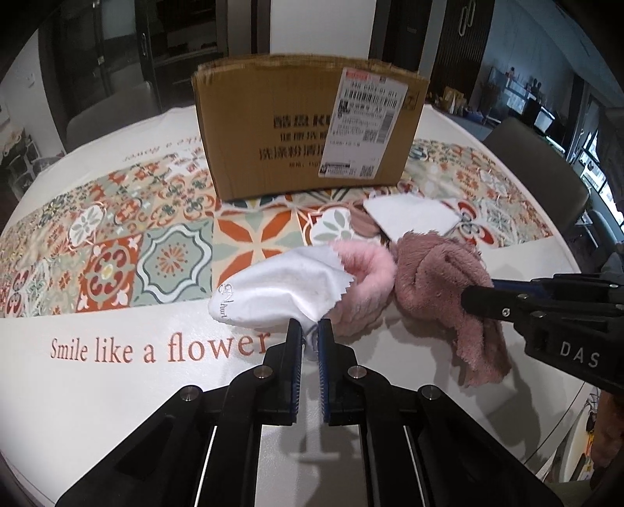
From the camera's viewpoint, the closer of point (499, 341) and point (356, 154) is point (499, 341).
Measured point to point, point (128, 246) and point (356, 154) are 28 cm apart.
When point (318, 298) and point (133, 169) are compared by camera distance, the farther is point (133, 169).
The vector from point (483, 333) to point (343, 176) has a length of 22 cm.
Between point (343, 176) and point (483, 333), the more distant from the lens is point (343, 176).
